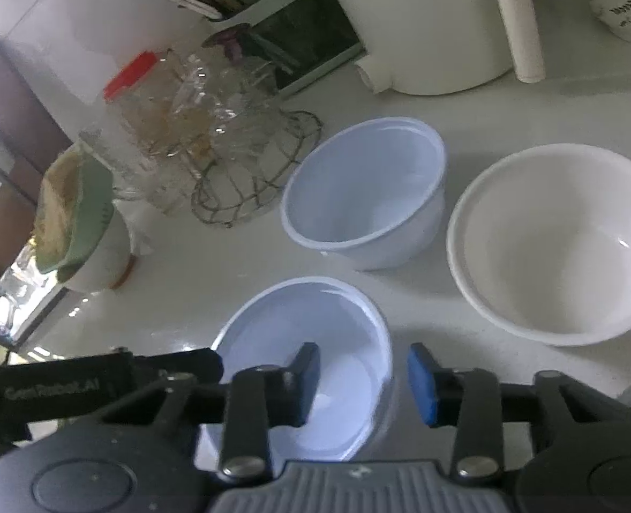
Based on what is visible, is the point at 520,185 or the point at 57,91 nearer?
the point at 520,185

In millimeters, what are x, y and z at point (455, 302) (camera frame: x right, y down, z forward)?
(80, 27, 217)

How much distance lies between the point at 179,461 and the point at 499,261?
186 millimetres

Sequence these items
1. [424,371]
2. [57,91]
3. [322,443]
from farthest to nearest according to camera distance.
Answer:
1. [57,91]
2. [322,443]
3. [424,371]

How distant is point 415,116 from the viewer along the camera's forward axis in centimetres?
33.6

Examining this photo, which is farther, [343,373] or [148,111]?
[148,111]

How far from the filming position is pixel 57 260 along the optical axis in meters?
0.386

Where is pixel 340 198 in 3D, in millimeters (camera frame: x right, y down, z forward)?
(19, -44, 298)

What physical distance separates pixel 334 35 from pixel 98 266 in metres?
0.397

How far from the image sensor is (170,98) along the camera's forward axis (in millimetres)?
402

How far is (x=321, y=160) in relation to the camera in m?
0.291

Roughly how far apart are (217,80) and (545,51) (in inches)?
12.21

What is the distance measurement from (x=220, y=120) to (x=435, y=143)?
0.596 feet

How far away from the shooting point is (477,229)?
0.626ft

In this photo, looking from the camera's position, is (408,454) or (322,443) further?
(322,443)

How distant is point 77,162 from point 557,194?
1.384ft

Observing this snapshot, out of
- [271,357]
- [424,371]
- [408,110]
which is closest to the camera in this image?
[424,371]

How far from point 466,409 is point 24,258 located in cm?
68.6

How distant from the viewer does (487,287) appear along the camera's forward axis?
7.02 inches

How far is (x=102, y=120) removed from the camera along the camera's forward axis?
20.46 inches

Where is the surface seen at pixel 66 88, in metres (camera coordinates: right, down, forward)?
(-0.385, -0.248, 0.473)

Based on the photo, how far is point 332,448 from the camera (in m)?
0.198

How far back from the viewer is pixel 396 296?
0.791ft
